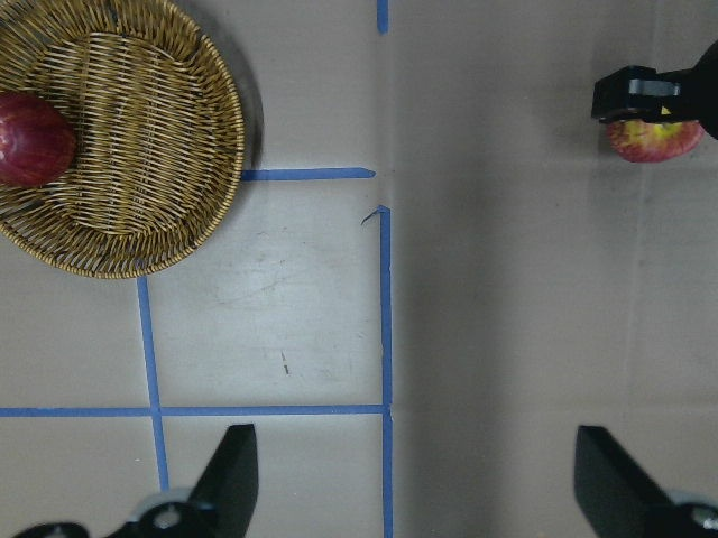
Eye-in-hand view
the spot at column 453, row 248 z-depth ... 49.7 centimetres
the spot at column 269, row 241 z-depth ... 49.9 centimetres
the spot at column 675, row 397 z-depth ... 52.8 centimetres
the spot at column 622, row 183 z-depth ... 48.0 centimetres
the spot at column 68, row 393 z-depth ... 53.9 centimetres
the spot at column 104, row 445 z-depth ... 55.3 centimetres
